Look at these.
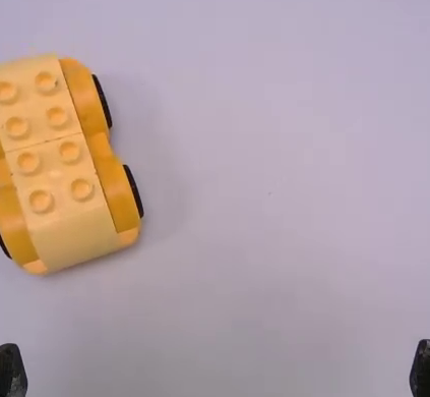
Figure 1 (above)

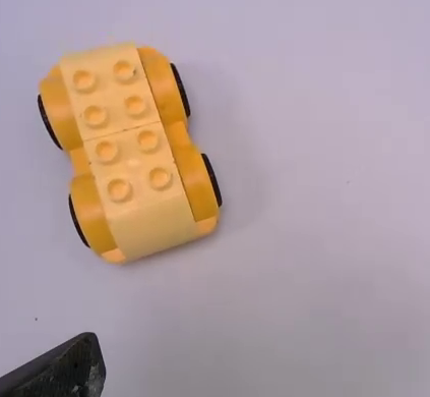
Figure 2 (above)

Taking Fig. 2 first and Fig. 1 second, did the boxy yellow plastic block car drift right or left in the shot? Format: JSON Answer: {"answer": "left"}
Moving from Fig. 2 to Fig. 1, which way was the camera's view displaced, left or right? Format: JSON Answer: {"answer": "right"}
